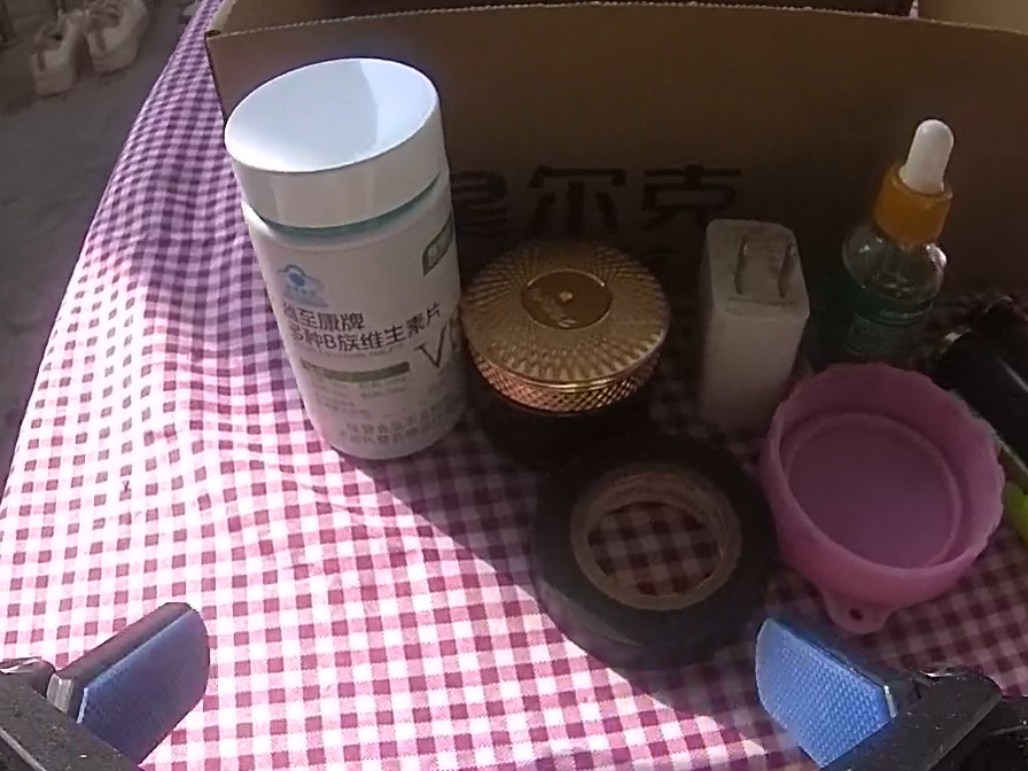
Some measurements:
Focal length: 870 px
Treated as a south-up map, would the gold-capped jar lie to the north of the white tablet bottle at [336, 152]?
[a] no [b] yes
[b] yes
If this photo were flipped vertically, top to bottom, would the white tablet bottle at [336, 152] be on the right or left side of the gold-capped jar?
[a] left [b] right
[a] left
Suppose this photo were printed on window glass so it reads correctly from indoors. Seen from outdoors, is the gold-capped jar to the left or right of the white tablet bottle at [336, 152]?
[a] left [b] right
[a] left
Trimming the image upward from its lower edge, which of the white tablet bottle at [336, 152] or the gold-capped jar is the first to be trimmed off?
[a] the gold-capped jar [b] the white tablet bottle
[a] the gold-capped jar
